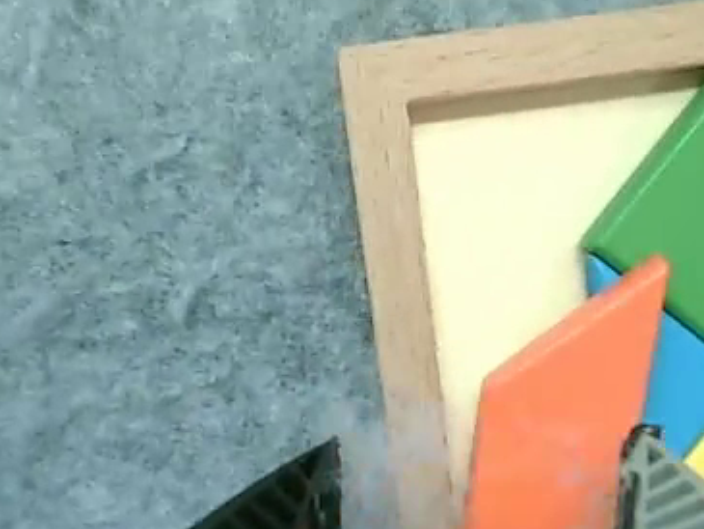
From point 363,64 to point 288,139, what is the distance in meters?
0.02

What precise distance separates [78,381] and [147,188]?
0.04 metres

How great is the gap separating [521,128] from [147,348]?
7.5 cm

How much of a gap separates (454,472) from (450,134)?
0.06 m

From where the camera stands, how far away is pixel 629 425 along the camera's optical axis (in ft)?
0.45

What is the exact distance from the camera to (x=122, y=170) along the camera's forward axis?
0.15 m

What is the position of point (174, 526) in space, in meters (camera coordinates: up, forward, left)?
(-0.048, 0.158, 0.032)

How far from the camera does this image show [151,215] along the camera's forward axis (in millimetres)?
151

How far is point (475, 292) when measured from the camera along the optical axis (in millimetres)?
149

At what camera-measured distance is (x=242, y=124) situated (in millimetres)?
150

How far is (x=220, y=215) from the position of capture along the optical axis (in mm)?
151

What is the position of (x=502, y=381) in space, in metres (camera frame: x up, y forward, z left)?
(-0.019, 0.143, -0.025)

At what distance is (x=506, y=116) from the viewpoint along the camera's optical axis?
0.482 feet

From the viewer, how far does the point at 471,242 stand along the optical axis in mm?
148

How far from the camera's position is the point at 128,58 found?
0.15 m

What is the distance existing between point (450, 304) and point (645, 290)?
0.107 feet

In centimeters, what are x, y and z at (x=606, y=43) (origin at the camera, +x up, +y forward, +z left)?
(3.4, 13.8, -4.0)
